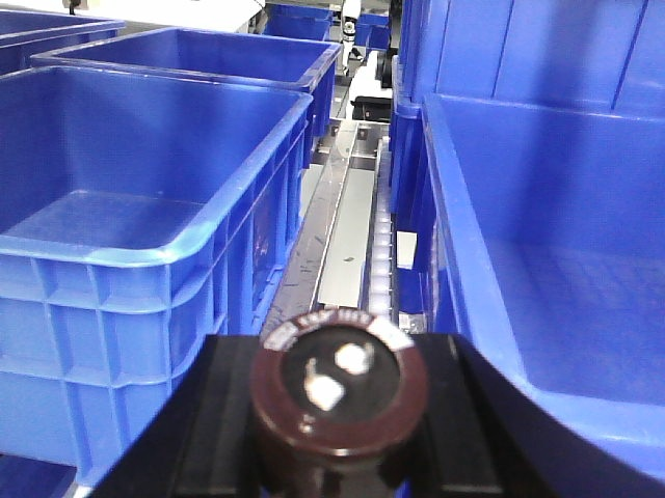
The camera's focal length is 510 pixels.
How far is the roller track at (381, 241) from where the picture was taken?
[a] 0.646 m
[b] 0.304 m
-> a
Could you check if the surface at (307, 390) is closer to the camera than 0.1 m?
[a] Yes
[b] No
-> a
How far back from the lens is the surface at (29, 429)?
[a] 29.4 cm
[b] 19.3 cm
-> a
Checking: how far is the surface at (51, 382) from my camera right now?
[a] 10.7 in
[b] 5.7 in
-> a
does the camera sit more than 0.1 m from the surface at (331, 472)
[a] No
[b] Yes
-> a
